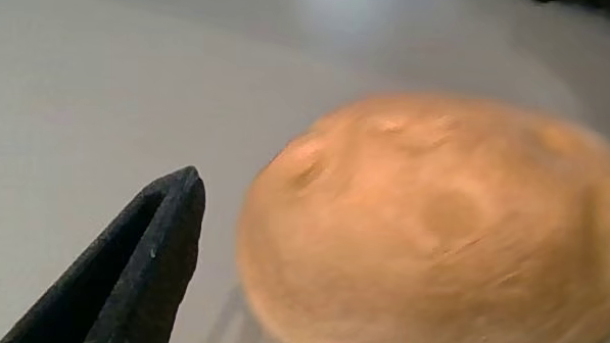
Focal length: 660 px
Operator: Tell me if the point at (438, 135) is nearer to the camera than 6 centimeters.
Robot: no
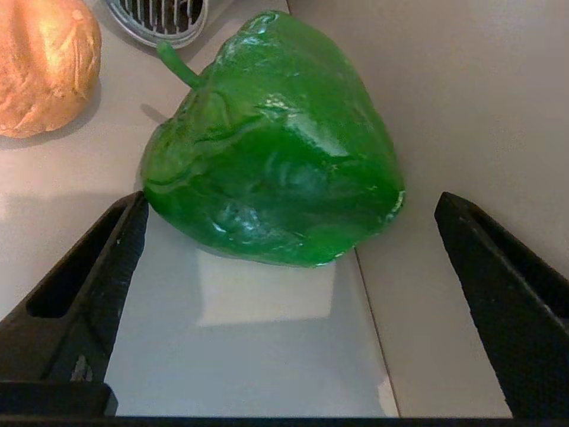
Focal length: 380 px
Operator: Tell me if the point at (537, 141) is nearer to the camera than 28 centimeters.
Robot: yes
